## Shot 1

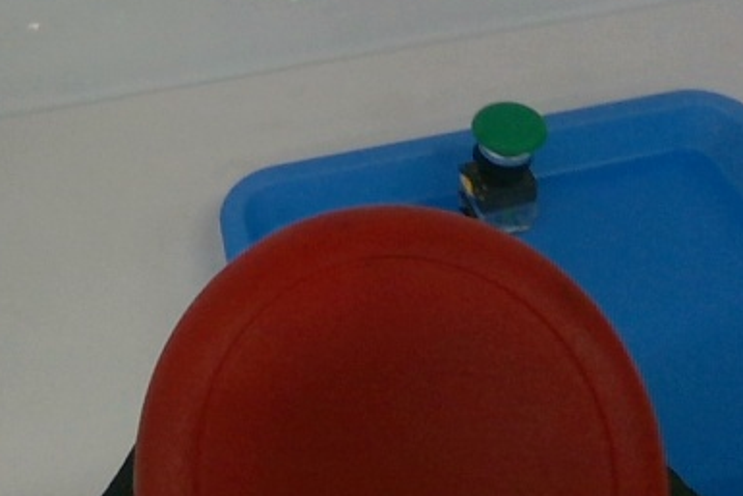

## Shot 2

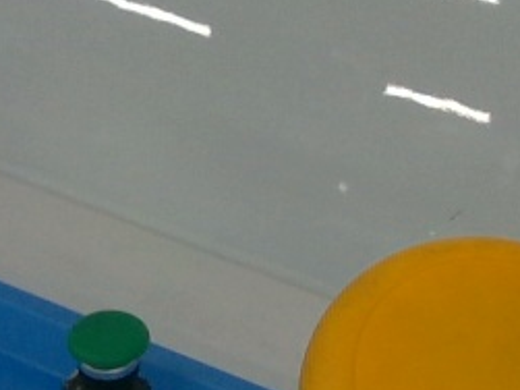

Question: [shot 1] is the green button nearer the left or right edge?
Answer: right

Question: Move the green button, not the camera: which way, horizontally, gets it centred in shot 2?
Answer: right

